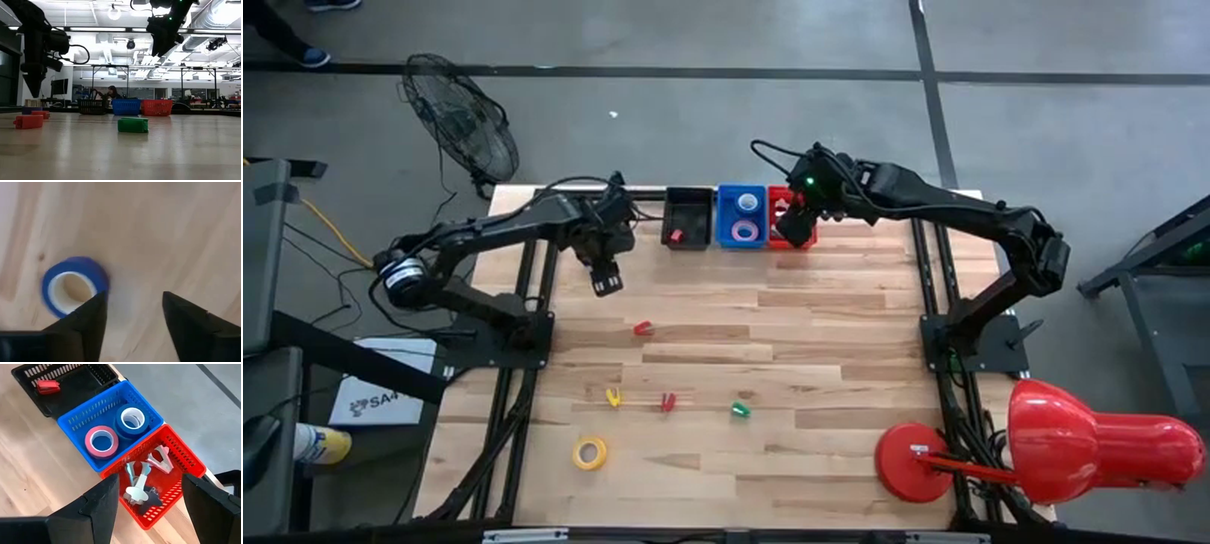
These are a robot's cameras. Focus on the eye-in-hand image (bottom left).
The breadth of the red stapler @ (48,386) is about 0.026 m.
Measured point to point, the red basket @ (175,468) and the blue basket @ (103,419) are 0.176 m apart.
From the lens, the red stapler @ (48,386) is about 0.323 m away.
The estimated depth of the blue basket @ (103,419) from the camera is 0.343 m.
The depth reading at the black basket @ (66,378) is 0.359 m.
